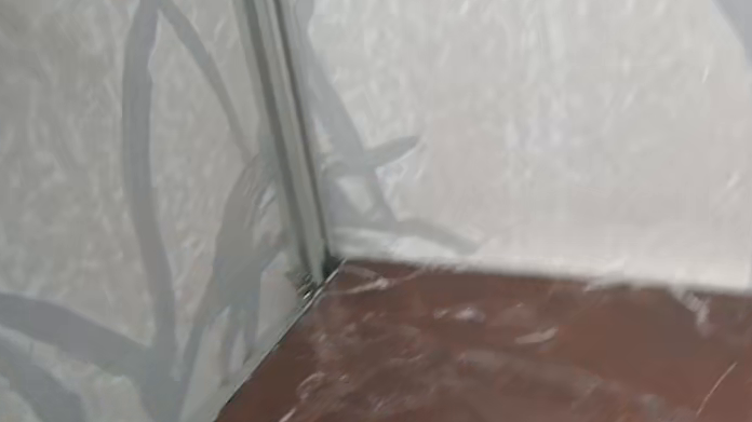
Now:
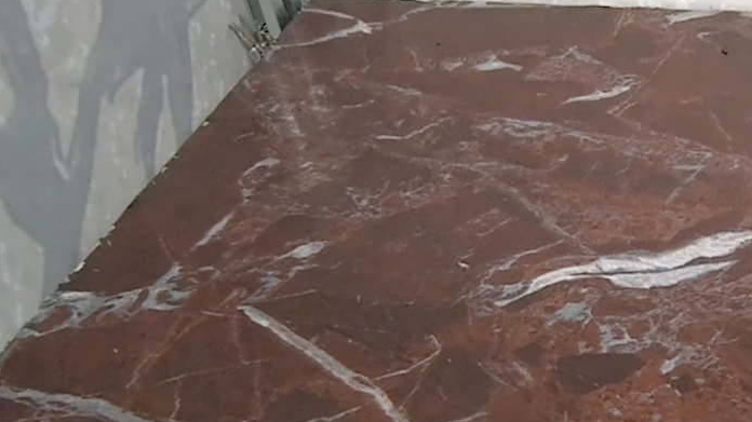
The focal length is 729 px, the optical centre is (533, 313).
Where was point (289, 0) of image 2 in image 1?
[329, 256]
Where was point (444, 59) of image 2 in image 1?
[435, 309]
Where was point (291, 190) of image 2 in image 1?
[333, 394]
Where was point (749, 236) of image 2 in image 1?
out of view
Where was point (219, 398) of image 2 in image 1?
out of view
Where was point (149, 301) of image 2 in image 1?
out of view
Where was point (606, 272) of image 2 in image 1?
out of view
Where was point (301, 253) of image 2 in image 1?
out of view
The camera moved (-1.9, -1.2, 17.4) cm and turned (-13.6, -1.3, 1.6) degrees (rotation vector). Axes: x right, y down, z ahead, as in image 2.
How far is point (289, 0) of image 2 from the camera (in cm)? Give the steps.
Match in image 1: (329, 256)
Lens distortion: small, but non-square pixels can throw off triangulation
Depth ≈ 45.9 cm
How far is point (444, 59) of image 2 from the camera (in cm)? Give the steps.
Match in image 1: (435, 309)
Lens distortion: small, but non-square pixels can throw off triangulation
Depth ≈ 37.0 cm
